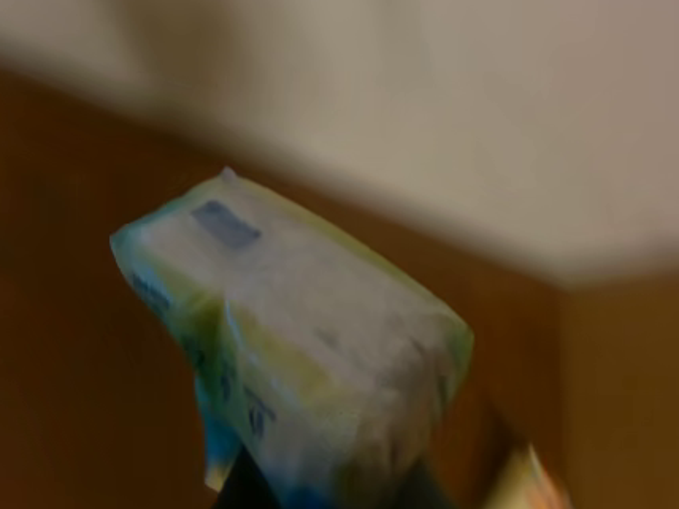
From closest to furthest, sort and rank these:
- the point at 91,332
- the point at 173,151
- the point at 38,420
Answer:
the point at 38,420 → the point at 91,332 → the point at 173,151

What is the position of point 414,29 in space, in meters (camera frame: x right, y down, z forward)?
(0.036, -0.108, 0.248)

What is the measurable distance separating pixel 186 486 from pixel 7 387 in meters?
0.104

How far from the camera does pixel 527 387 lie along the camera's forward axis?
506 mm

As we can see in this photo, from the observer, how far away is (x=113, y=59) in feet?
0.864

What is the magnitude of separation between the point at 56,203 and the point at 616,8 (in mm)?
277

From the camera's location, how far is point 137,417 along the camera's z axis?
25.6 cm

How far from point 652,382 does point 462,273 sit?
19.8cm

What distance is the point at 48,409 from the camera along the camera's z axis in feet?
0.753

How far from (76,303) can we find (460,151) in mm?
256

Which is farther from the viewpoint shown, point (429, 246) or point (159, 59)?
point (429, 246)

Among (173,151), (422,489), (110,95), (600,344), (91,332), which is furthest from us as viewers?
(600,344)

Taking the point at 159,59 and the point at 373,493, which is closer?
the point at 373,493

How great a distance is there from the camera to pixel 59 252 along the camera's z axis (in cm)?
24.2

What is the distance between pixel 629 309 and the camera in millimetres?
506

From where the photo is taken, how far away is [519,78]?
0.283 m

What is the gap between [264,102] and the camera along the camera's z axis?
307 millimetres

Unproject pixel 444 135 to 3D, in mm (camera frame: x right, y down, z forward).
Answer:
(68, -78, 340)

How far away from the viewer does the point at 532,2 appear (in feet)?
0.753

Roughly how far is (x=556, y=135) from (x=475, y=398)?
23.2 cm

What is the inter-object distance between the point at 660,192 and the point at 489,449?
25.0 cm

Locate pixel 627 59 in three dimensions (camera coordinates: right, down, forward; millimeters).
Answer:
(147, -100, 268)

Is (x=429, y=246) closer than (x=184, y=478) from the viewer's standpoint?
No
